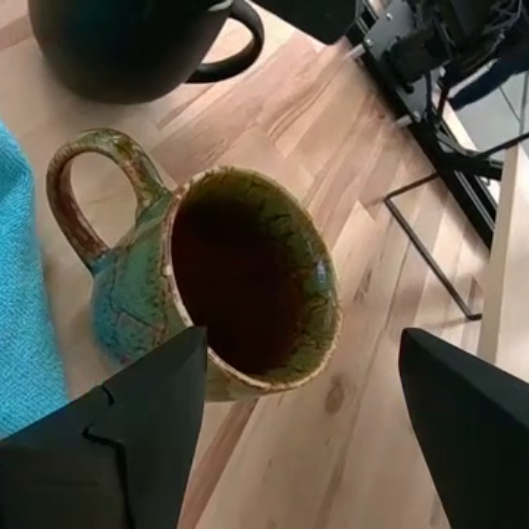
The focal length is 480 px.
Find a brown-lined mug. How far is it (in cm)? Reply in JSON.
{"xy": [218, 263], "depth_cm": 26.9}
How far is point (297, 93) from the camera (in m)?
0.479
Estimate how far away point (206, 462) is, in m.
0.294
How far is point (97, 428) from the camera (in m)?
0.063
